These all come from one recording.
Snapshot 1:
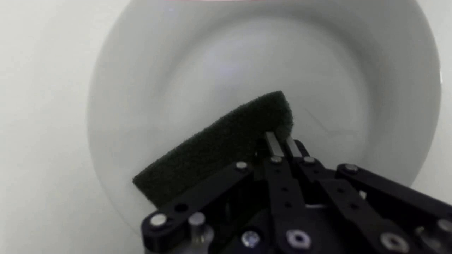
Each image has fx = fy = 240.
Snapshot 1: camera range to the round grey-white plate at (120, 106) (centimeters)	15.2
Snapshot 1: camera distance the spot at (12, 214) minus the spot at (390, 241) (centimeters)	11.6
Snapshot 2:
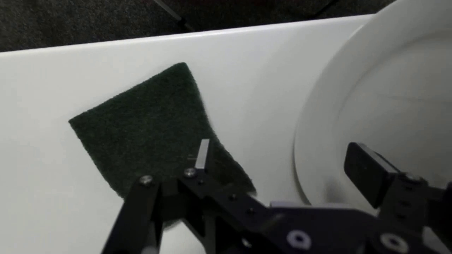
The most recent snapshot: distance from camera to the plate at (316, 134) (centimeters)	21.1
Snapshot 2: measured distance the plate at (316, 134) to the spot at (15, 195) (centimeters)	31.3
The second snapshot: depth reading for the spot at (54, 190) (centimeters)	25.6
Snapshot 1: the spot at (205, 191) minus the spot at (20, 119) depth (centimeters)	-6.2
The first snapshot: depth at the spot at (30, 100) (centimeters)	16.2
